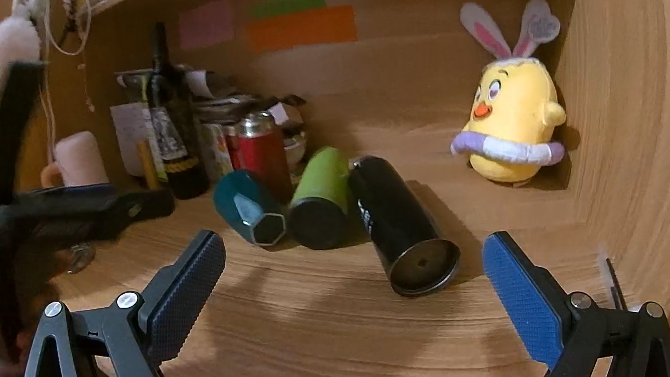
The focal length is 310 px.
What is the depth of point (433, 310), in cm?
22.3
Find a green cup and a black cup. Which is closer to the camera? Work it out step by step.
Green cup: pixel (320, 203), depth ≈ 30.1 cm
Black cup: pixel (420, 262), depth ≈ 23.6 cm
Comparison: 23.6 < 30.1
Closer to the camera: black cup
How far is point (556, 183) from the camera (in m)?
0.371
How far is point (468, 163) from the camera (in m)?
0.480
